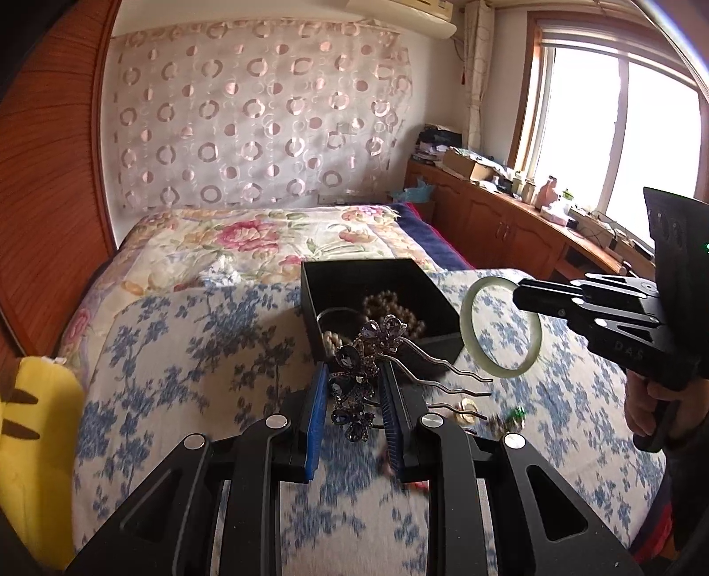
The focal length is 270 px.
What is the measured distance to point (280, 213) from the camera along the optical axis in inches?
48.53

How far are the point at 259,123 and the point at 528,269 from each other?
1.970 m

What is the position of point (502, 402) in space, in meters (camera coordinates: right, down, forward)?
(0.147, 0.100, 0.229)

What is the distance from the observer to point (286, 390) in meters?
0.218

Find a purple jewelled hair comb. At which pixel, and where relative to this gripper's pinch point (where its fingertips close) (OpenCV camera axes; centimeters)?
(359, 368), offset (0.3, -0.3, -0.5)

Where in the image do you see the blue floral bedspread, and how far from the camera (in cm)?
(186, 355), 22.6 cm

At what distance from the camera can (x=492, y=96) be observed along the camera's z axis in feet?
4.968

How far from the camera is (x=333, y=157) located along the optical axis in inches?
74.50

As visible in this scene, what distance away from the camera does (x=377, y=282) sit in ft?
1.028

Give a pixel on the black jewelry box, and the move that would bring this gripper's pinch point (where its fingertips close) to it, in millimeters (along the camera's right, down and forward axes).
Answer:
[443,344], offset (73, 0, 82)

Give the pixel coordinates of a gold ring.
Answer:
(465, 406)

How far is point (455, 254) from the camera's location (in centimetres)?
114.6

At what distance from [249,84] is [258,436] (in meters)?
2.096

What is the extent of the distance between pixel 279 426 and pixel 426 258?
107.6 cm

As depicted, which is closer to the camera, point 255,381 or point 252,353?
point 255,381

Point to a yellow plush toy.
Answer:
(36, 465)

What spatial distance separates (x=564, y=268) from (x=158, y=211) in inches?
104.35

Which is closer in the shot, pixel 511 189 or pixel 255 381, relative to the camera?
pixel 255 381

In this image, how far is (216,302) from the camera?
290 millimetres

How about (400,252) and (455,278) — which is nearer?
(455,278)

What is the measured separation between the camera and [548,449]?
7.20 inches

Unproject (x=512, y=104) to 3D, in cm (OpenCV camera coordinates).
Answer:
(119.6, -148.9, 138.9)
